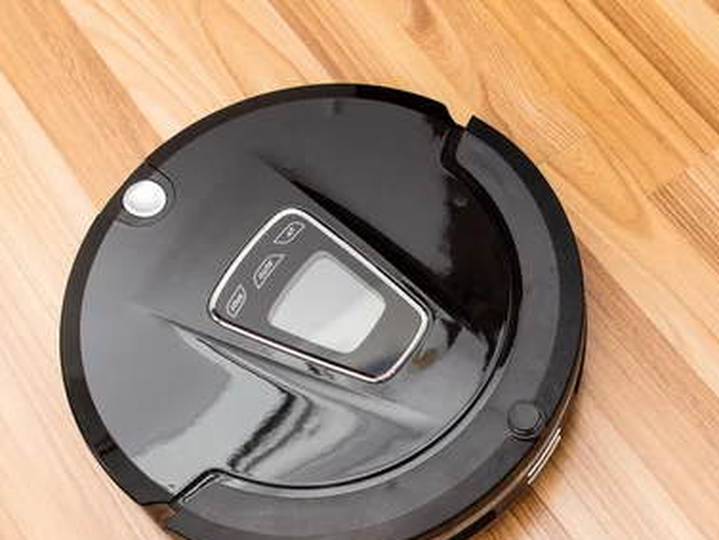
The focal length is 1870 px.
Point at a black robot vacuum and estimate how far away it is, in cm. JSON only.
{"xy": [325, 332], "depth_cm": 120.5}
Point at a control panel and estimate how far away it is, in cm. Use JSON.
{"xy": [319, 300], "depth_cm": 121.4}
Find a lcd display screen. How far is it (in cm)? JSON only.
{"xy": [327, 306], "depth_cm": 121.2}
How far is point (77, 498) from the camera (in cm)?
124.6
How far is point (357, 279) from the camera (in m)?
1.21
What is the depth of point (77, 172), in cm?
132.2
